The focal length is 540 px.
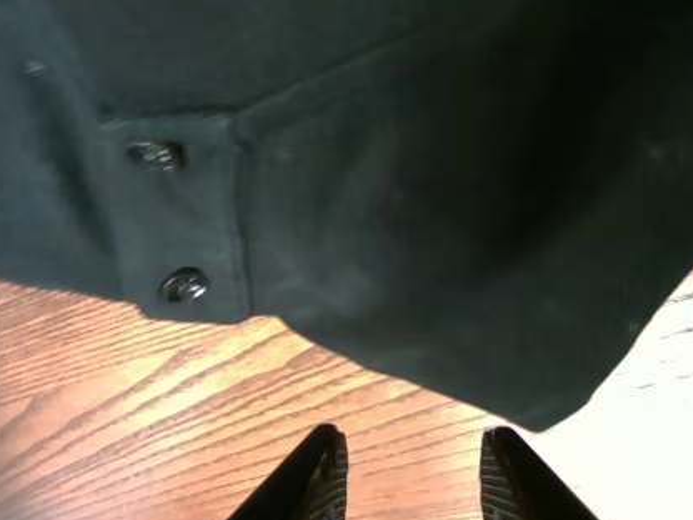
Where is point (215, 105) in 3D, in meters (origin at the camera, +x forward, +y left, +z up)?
(0.122, 0.028, 0.034)

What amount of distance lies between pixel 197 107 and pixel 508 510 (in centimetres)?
10.0

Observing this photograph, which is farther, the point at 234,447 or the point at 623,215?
the point at 234,447

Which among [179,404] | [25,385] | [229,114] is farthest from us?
[25,385]

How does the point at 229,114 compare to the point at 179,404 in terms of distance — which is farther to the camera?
the point at 179,404

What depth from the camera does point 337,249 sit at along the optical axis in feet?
0.468

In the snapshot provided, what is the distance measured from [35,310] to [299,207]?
17.1cm

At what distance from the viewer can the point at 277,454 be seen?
0.821 ft

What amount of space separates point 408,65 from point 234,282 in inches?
2.80

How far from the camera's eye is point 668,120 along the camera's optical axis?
113mm

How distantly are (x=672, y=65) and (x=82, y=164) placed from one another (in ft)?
0.445

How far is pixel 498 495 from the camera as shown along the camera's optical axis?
3.30 inches

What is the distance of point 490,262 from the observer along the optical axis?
0.135 metres

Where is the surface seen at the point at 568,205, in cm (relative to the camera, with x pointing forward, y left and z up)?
(12.7, -5.5, 1.3)

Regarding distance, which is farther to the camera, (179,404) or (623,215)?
(179,404)

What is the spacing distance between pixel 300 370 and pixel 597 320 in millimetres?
122

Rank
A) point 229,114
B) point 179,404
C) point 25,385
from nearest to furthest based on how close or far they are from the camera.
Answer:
point 229,114 < point 179,404 < point 25,385

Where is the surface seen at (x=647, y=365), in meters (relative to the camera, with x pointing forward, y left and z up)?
(0.167, -0.099, -0.035)

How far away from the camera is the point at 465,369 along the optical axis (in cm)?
14.8

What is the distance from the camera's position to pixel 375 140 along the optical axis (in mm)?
130

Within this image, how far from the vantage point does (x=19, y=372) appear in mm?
279

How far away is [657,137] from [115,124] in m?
0.122

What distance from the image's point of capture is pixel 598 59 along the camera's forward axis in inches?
4.69
